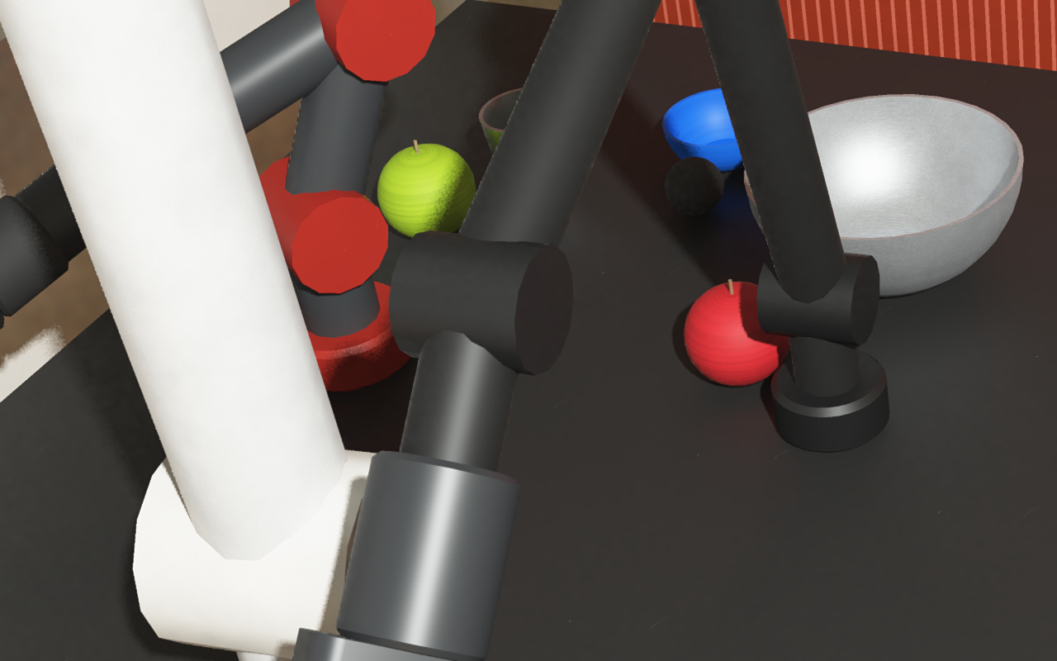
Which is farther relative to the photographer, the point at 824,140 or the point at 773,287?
the point at 824,140

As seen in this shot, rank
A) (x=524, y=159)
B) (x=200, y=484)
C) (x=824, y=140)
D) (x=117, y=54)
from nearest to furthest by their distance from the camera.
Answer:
(x=117, y=54), (x=524, y=159), (x=200, y=484), (x=824, y=140)

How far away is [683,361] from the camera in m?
1.408

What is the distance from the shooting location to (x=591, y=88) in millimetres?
918

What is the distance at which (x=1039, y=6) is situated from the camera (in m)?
1.806

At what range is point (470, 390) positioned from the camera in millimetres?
861

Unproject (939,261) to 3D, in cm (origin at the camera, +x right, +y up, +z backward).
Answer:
(26.4, 4.4, -136.2)

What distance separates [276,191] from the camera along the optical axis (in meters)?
1.402

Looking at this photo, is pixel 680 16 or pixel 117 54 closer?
pixel 117 54

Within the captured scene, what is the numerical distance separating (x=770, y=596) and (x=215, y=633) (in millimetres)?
346

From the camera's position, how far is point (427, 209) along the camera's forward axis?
1545 millimetres

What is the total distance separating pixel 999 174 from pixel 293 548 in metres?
0.663

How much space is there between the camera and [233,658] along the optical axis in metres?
1.243

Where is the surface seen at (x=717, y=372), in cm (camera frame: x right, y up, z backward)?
(12.0, -2.7, -134.9)

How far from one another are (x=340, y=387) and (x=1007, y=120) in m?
0.545

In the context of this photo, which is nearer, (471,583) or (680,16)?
(471,583)

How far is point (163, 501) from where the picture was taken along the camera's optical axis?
3.332 ft

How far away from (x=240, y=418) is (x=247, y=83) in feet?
1.459

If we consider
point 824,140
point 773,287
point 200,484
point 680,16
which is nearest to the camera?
point 200,484

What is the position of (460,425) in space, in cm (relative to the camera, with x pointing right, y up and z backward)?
(-2.8, -3.8, -85.9)

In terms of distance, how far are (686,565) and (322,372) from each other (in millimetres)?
320

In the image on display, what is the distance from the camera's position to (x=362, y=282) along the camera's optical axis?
140.9cm

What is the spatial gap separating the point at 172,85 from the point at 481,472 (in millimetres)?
198
